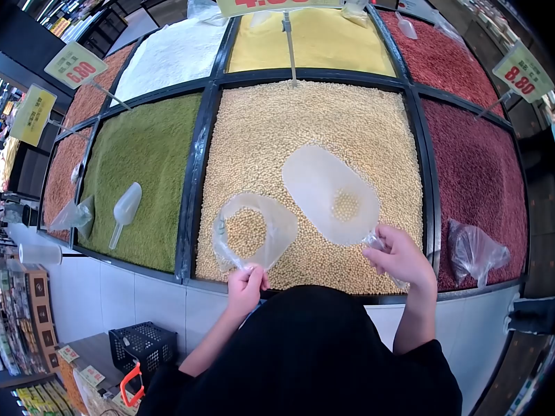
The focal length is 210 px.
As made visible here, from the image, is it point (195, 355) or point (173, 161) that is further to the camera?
point (173, 161)

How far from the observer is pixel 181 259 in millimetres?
623

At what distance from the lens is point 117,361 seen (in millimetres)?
929

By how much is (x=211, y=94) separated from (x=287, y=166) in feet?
1.836

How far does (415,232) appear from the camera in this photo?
1.871ft

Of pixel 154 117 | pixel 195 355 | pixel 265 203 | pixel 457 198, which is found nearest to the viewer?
pixel 195 355

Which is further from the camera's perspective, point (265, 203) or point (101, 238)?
point (101, 238)

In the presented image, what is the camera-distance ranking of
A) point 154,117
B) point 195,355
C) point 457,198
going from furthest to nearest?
point 154,117 → point 457,198 → point 195,355

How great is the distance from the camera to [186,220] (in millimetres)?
644

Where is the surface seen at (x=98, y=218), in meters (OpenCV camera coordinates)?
(-0.778, 0.038, 0.690)

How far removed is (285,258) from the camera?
0.617 meters

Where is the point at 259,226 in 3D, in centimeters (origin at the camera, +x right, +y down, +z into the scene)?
(-5.0, 5.2, 58.7)

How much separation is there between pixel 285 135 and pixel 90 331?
2.588 metres

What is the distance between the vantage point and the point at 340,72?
2.228 ft

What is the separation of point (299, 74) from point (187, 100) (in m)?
0.467

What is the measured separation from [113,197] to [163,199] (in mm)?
242

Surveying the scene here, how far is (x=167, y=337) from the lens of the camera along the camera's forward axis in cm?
120.8

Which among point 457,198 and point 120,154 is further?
point 120,154

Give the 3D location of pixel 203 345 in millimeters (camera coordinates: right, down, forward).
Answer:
(-148, 286, 355)

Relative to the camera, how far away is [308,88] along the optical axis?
0.677m

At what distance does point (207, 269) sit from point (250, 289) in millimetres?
316

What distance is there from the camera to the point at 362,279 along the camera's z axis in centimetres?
56.6

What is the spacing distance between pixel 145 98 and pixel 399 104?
1.078 metres
